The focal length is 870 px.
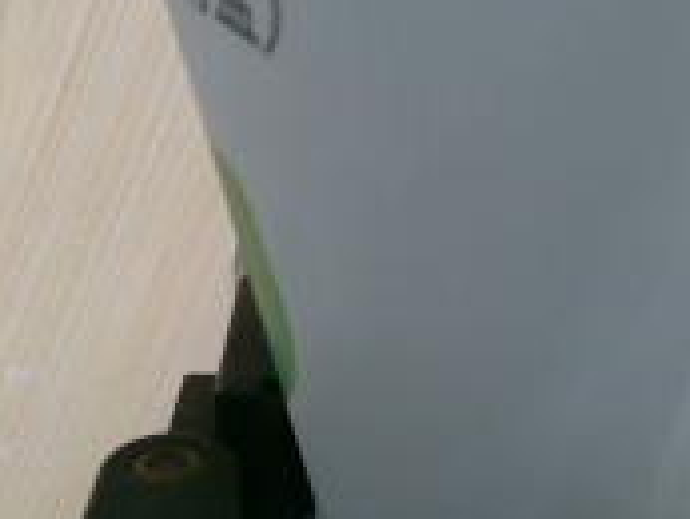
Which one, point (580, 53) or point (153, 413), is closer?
point (580, 53)

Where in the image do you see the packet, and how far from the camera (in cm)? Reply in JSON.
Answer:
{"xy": [560, 197], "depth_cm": 5.4}

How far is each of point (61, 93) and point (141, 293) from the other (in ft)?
0.463

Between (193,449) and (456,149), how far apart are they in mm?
36

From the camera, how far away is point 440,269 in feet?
0.198

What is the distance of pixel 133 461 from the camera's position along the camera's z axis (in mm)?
73

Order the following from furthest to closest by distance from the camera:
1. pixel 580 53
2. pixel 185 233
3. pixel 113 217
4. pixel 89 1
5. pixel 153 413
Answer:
pixel 153 413, pixel 185 233, pixel 113 217, pixel 89 1, pixel 580 53

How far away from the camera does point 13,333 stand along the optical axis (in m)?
0.316

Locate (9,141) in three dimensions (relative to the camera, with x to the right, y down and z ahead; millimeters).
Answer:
(-102, -36, 262)

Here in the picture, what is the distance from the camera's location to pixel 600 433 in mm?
61

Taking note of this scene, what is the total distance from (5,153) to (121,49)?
2.14 inches

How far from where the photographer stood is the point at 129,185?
1.111ft

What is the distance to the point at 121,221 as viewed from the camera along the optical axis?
346 mm

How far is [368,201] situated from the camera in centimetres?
6.1

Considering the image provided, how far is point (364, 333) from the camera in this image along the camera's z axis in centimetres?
6.7

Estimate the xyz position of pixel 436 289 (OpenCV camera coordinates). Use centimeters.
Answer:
(0.6, 0.2, 6.1)

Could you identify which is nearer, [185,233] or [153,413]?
[185,233]

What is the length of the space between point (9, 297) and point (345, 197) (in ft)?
0.877
